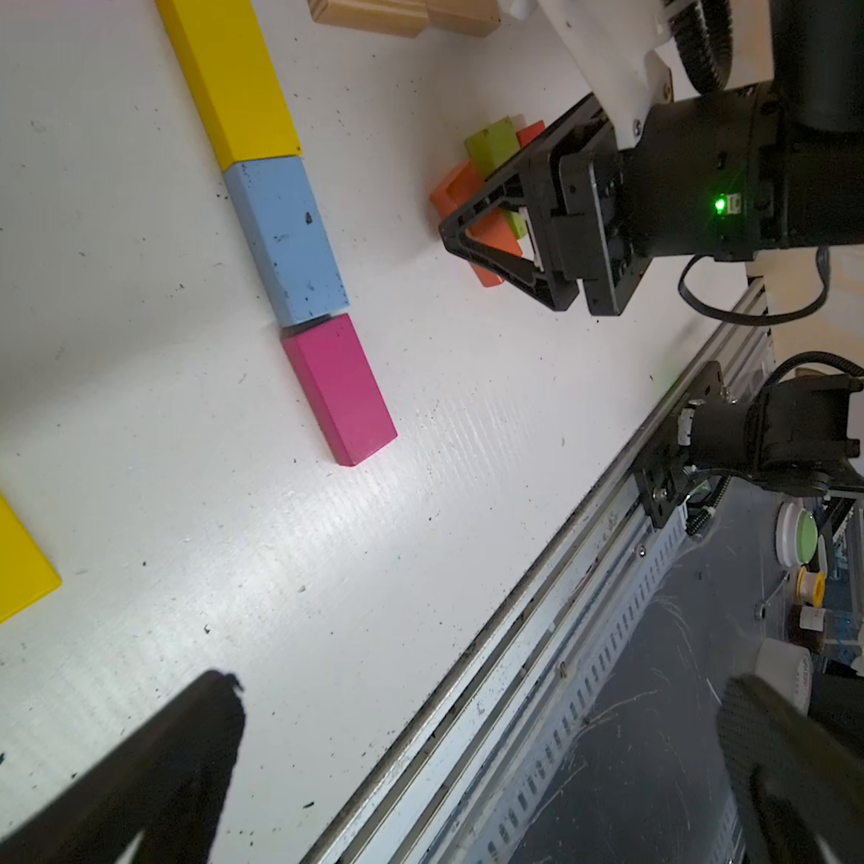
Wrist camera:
[request] Is the gap between the fingertips and the yellow-green block located at (205, 6) smaller than 49 cm?
1: No
2: Yes
[reply] 2: Yes
[request] Report the distance the green block located at (493, 146) lies ahead of the fingertips along the gripper's heading.
1: 41.3 cm
2: 26.1 cm
[reply] 2: 26.1 cm
[request] Is the orange block located at (453, 186) inside 40 cm of the manipulator's finger tips?
1: Yes
2: No
[reply] 1: Yes
